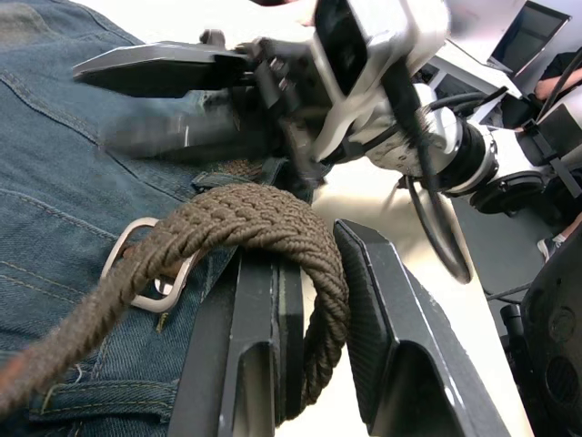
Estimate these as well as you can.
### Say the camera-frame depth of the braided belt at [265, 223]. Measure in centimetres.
Somewhere near 7.0cm.

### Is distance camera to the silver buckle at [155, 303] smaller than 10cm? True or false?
false

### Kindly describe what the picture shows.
A black gripper holds a braided brown belt above blue denim on a white table, while a second robot arm reaches in from above.

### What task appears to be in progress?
Handling a belt on a denim garment

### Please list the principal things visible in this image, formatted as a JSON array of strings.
["braided brown belt", "metal belt buckle", "blue denim garment", "black gripper fingers", "white and black robot arm", "white table", "cables"]

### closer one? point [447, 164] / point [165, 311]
Should be point [165, 311].

